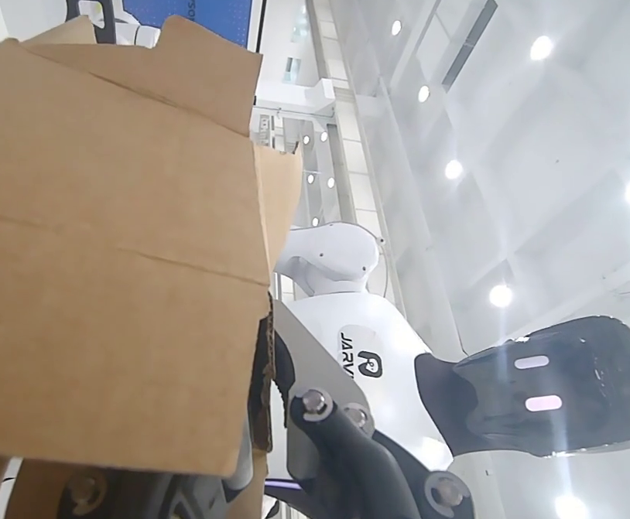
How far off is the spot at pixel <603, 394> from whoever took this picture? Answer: It's about 42cm away.
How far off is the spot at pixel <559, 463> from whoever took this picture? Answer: It's about 355cm away.
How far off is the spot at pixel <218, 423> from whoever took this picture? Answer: It's about 6cm away.
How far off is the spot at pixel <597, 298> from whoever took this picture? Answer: It's about 392cm away.
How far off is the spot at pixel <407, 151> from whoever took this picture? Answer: It's about 594cm away.
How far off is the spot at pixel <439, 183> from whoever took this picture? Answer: It's about 546cm away.
